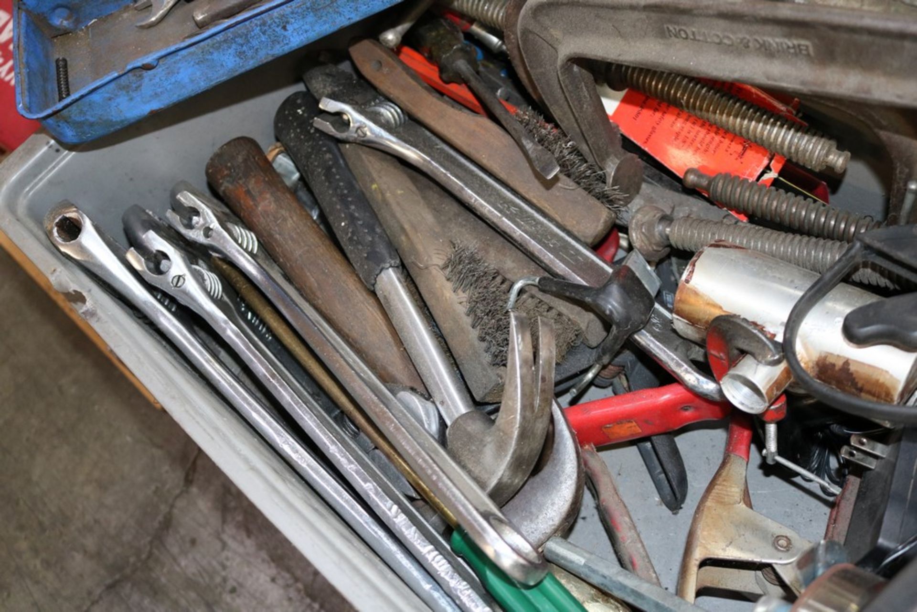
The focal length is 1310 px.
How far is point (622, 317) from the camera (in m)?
0.883
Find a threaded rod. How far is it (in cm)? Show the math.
Pixel: (733, 115)
Endpoints: (610, 64), (847, 161)
Size in pixels = √((847 − 610)² + (161 − 64)²) = 256 px
Physical size ≈ 18.2 cm
Distance from the camera = focal length × physical size ÷ size in pixels = 1310 × 18.2 ÷ 256 = 93.1 cm
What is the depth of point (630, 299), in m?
0.887
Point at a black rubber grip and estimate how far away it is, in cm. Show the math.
Pixel: (335, 187)
Endpoints: (287, 99), (380, 272)
Size in pixels = √((380 − 287)² + (272 − 99)²) = 196 px
Physical size ≈ 14.9 cm
Distance from the camera = focal length × physical size ÷ size in pixels = 1310 × 14.9 ÷ 196 = 99.6 cm
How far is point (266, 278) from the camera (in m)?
0.959
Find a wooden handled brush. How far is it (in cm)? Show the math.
Pixel: (462, 270)
Endpoints: (352, 145), (559, 359)
Size in pixels = √((559 − 352)² + (359 − 145)²) = 298 px
Physical size ≈ 21.7 cm
Distance from the camera = focal length × physical size ÷ size in pixels = 1310 × 21.7 ÷ 298 = 95.4 cm
